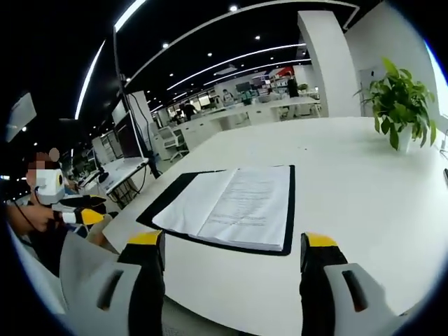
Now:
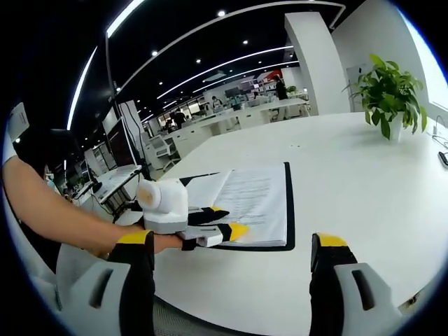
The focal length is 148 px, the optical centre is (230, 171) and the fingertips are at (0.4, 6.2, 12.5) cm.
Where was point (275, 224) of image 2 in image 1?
[274, 227]
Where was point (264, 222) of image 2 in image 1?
[264, 225]
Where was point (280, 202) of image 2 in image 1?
[281, 206]
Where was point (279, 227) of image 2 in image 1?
[278, 231]
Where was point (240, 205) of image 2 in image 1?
[242, 205]
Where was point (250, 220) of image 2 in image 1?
[251, 222]
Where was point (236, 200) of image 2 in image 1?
[239, 200]
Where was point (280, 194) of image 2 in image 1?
[282, 198]
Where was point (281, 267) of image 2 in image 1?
[276, 270]
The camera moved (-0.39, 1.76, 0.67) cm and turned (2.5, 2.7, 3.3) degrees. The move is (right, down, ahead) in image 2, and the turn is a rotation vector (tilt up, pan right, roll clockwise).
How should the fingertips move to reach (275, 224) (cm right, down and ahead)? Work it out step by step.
Match in image 1: (274, 227)
Lens distortion: small
Without the rotation = (274, 227) rotated by (-2.5, -2.7, -3.3) degrees = (271, 231)
Shift in y = 231 - 224 = 7 px, too small to triangulate
Depth by eye: about 25.4 cm
Right of the camera: about 8.5 cm
Down from the camera: about 9.9 cm
Offset = (right, down, depth) - fingertips = (8.5, 9.9, 25.4) - (0.4, 6.2, 12.5) = (8.1, 3.7, 12.9) cm
Between the fingers? no
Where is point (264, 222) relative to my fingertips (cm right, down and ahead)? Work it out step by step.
Match in image 1: (264, 225)
Lens distortion: small
Without the rotation = (264, 225) rotated by (-2.5, -2.7, -3.3) degrees = (260, 230)
Shift in y = 230 - 222 = 8 px, too small to triangulate
Depth by eye: about 26.6 cm
Right of the camera: about 6.7 cm
Down from the camera: about 10.0 cm
Offset = (right, down, depth) - fingertips = (6.7, 10.0, 26.6) - (0.4, 6.2, 12.5) = (6.3, 3.8, 14.1) cm
Between the fingers? no
